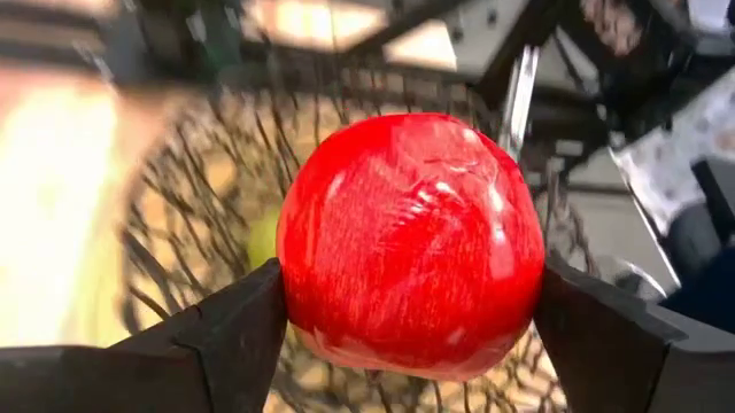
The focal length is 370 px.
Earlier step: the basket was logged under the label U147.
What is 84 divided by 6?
84 divided by 6 is 14.
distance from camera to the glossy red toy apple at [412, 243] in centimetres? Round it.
9 centimeters
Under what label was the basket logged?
The basket was logged under the label U147.
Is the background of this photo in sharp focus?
No, the background is quite blurry.
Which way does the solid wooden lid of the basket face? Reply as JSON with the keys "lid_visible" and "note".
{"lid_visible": false, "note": "No wooden lid is visible; the basket is open and made of thin, dark, branching strands."}
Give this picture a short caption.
Shiny red object held over a wire basket
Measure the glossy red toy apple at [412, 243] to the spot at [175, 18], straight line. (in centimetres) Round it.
37 centimeters
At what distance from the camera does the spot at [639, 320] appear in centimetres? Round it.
7 centimeters
